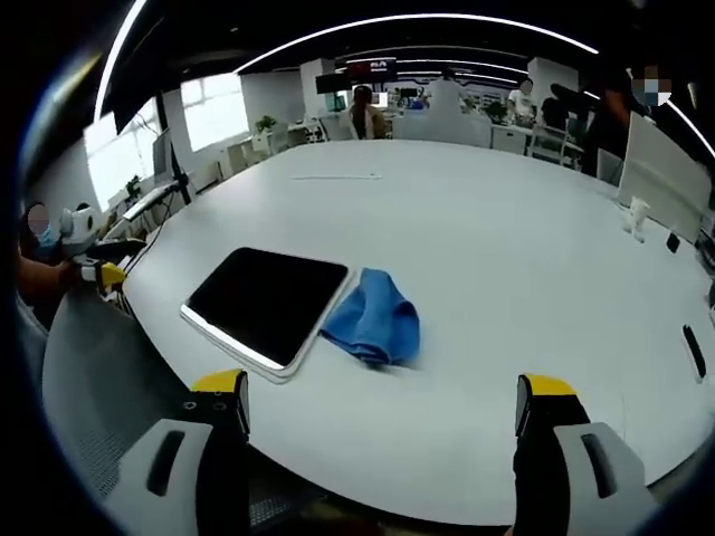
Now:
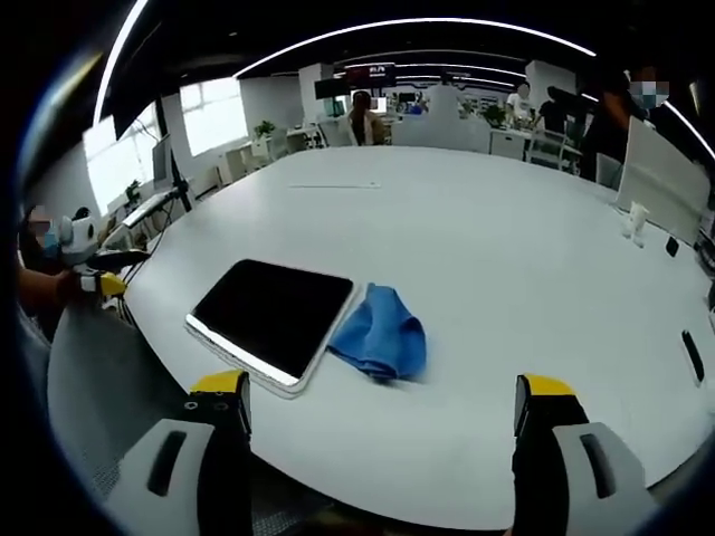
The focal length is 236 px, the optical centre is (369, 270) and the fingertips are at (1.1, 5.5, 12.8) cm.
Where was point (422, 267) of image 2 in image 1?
[419, 255]
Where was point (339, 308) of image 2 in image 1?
[332, 293]
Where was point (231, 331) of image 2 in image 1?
[225, 319]
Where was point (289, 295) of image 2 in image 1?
[284, 281]
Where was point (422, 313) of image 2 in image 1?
[417, 301]
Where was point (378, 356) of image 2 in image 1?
[370, 340]
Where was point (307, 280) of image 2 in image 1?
[302, 267]
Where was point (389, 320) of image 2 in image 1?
[382, 304]
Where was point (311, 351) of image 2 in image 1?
[303, 335]
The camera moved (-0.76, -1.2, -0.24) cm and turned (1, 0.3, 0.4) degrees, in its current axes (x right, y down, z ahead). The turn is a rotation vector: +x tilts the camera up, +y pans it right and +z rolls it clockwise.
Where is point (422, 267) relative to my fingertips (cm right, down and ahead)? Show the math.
In image 1: (419, 255)
Lens distortion: small
Without the rotation = (419, 255) rotated by (-1, -0.3, -0.4) degrees = (418, 259)
Parallax in y = 259 - 267 = -8 px, too small to triangulate
Estimated depth ≈ 32.8 cm
Right of the camera ≈ 7.5 cm
Down from the camera ≈ -0.5 cm
From the fingertips = (right, down, depth) - fingertips = (7.5, -0.5, 32.8) - (1.1, 5.5, 12.8) = (6.4, -6.0, 20.0) cm
Between the fingers? no
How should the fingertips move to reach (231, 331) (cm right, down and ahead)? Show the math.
In image 1: (225, 319)
Lens distortion: too large to triangulate
Estimated depth ≈ 25.1 cm
Right of the camera ≈ -17.3 cm
Down from the camera ≈ 7.5 cm
From the fingertips = (right, down, depth) - fingertips = (-17.3, 7.5, 25.1) - (1.1, 5.5, 12.8) = (-18.4, 2.0, 12.3) cm
Between the fingers? no
